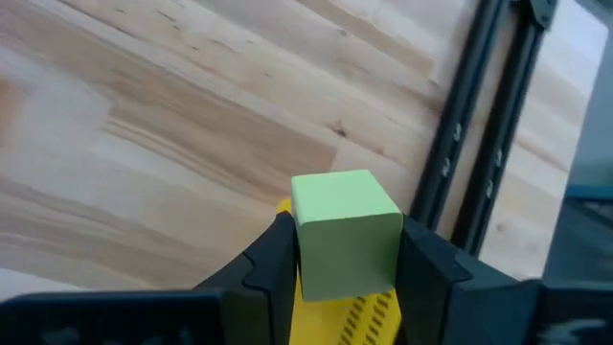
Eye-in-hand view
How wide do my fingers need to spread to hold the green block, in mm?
30 mm.

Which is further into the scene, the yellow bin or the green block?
The yellow bin.

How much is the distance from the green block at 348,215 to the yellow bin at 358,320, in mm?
203 mm.

